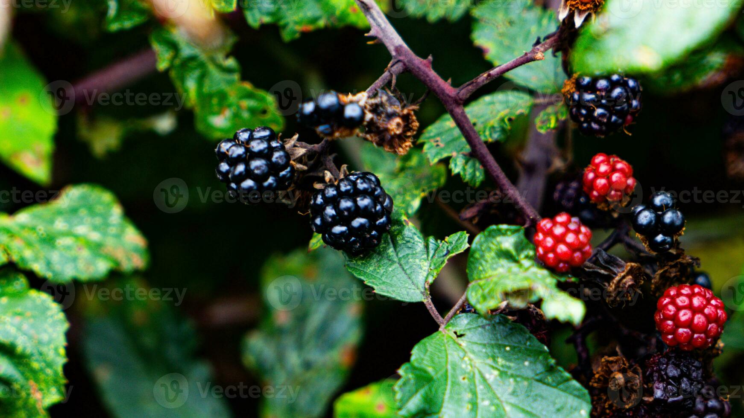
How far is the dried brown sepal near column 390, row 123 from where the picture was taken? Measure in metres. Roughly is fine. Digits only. 0.15
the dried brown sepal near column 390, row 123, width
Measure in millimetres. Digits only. 14
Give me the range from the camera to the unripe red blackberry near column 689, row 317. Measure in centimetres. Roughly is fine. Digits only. 15
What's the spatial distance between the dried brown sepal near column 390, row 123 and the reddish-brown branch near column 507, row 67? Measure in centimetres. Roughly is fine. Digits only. 3
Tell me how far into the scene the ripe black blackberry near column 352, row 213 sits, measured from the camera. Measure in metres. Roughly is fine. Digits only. 0.14
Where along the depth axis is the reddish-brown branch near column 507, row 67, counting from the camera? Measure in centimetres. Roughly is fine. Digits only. 15
